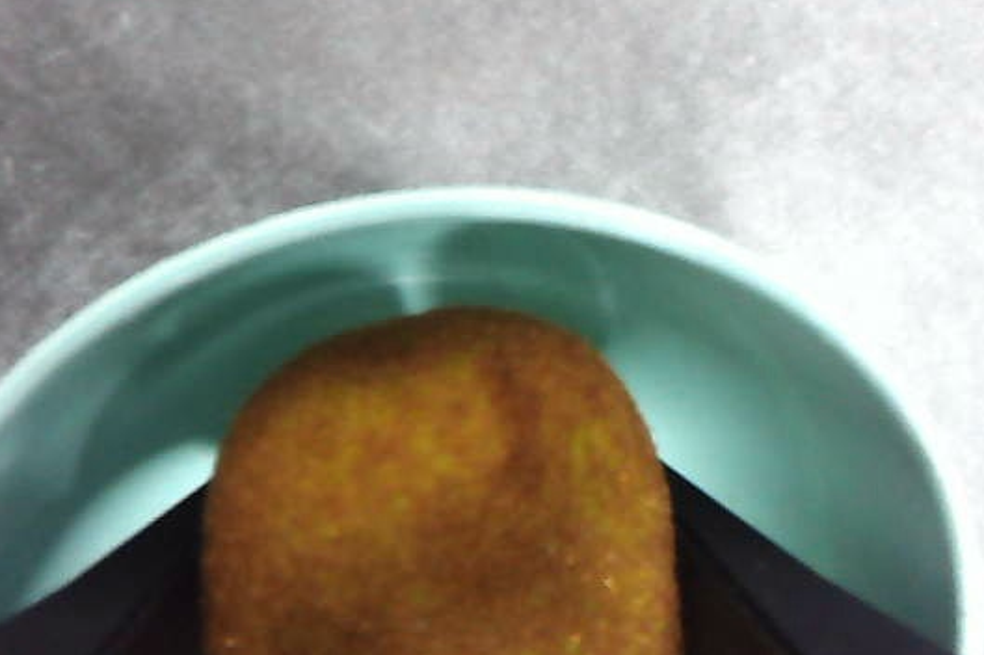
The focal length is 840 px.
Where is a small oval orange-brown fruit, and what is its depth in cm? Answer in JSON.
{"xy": [438, 521], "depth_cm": 8.0}
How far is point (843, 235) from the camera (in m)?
0.145
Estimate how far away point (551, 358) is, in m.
0.091
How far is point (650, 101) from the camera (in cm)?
13.6
